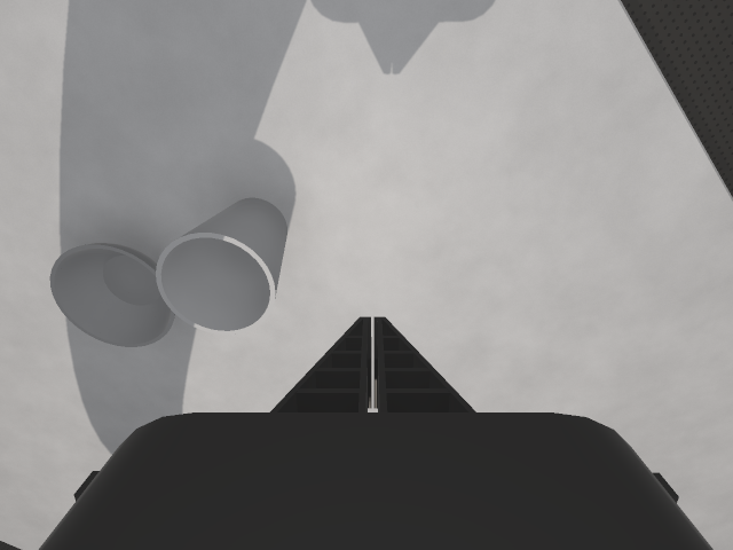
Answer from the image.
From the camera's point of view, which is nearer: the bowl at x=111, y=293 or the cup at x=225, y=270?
cup
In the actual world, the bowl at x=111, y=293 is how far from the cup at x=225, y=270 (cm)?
12.3
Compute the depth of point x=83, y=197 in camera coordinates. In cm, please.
30.5
